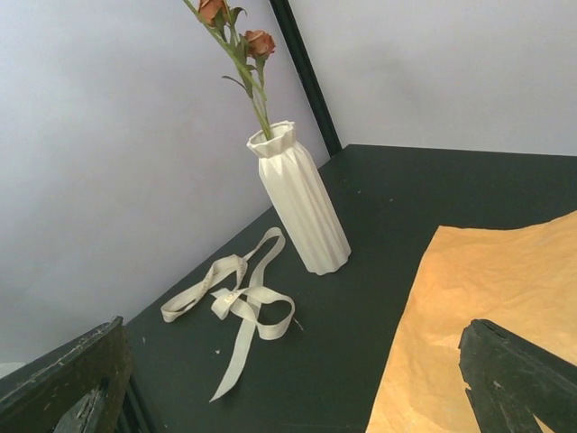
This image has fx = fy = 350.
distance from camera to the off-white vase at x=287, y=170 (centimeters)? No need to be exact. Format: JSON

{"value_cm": 48}

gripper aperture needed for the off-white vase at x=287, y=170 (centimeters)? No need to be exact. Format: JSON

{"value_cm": 8}

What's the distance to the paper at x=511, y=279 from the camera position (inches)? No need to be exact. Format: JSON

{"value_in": 16}

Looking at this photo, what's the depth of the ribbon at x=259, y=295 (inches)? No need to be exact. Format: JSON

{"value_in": 23}

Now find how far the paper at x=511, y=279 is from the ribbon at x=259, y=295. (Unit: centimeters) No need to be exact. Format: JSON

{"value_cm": 36}

